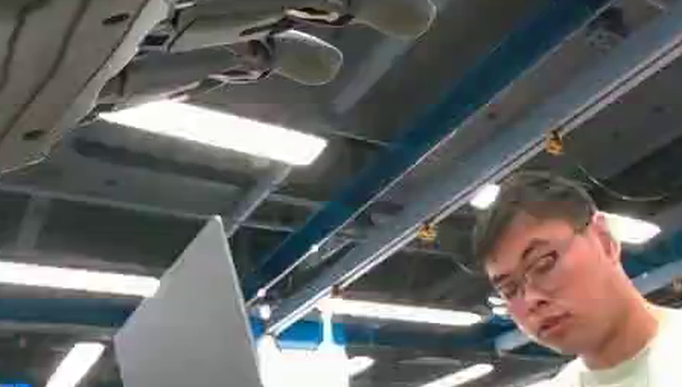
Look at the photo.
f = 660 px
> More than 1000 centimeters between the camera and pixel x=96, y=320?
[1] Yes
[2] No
2
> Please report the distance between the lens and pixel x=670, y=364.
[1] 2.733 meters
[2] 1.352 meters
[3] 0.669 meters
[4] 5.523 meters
3
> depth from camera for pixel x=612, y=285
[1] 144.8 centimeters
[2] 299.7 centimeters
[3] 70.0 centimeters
3
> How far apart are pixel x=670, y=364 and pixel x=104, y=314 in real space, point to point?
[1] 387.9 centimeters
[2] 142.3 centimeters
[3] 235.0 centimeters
1
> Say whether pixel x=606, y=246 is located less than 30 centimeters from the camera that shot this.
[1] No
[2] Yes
1
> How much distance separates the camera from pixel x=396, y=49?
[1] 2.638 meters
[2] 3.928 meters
1
